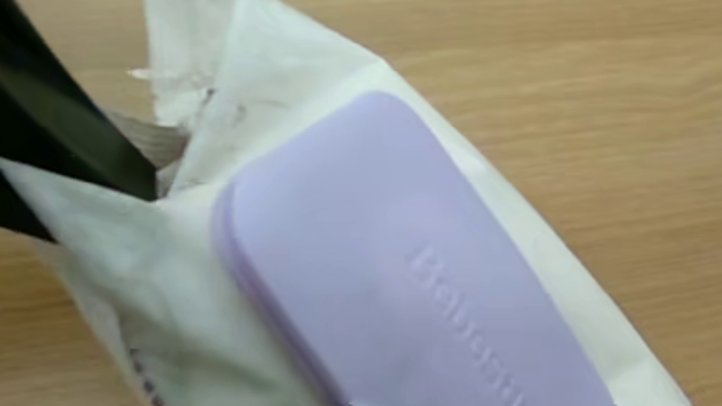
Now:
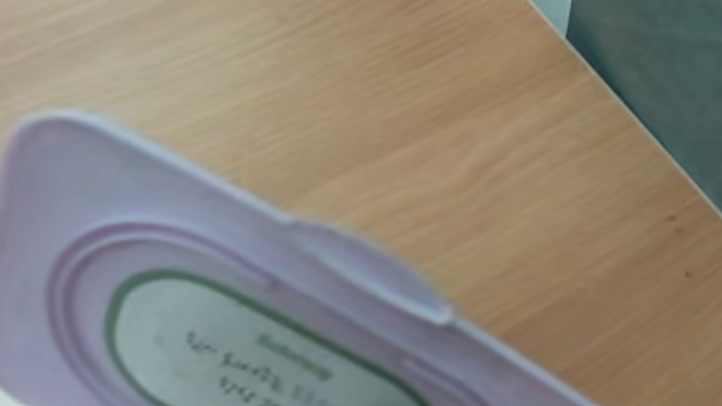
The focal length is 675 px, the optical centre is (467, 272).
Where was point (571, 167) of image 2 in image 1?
out of view
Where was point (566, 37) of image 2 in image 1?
out of view
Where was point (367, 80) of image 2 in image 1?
out of view
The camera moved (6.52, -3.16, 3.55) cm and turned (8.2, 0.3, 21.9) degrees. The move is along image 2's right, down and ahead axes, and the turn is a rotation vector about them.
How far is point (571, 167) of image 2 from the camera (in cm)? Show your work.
In image 1: out of view, so can't triangulate
Estimated depth ≈ 27.7 cm
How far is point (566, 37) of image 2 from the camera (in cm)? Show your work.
In image 1: out of view, so can't triangulate
Estimated depth ≈ 31.4 cm
